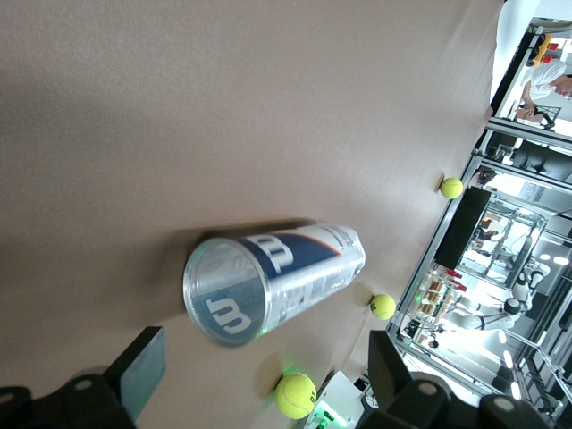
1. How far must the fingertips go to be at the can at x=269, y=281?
about 7.6 cm
